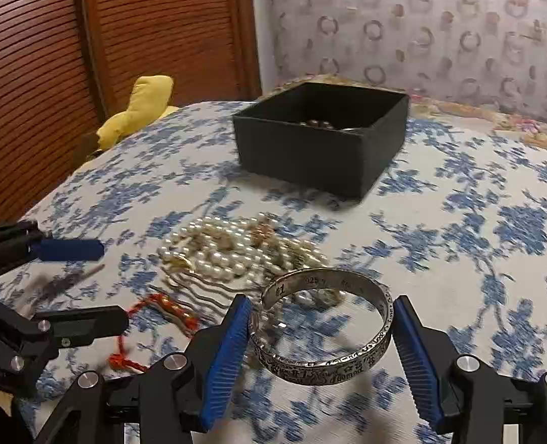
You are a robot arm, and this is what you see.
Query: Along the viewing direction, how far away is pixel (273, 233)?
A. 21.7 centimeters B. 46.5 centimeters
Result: A
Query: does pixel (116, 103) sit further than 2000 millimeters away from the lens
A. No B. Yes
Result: A
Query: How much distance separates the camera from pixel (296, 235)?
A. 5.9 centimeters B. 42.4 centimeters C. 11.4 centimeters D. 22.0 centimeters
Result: D
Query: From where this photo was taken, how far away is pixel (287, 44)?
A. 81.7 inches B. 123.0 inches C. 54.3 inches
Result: A
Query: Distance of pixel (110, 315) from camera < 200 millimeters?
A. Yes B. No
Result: A
